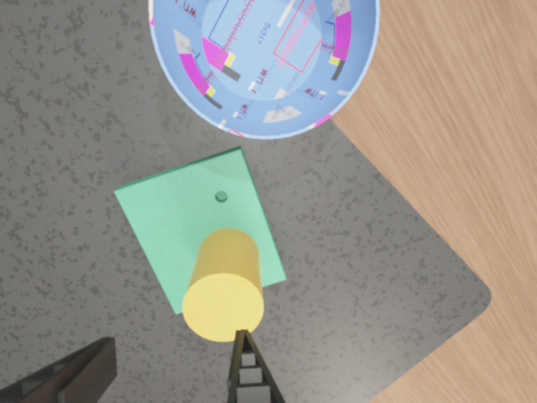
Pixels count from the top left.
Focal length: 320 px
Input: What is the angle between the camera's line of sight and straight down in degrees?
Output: 19
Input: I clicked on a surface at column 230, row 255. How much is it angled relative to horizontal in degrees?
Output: 90
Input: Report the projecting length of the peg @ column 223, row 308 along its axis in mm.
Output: 46
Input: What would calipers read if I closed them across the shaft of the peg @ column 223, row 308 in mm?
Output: 33
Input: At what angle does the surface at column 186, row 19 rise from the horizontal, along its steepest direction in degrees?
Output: 60
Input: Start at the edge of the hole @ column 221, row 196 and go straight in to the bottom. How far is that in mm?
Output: 6
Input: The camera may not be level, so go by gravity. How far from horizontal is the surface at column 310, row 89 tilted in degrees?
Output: 58
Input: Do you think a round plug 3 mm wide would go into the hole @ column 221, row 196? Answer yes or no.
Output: Yes.
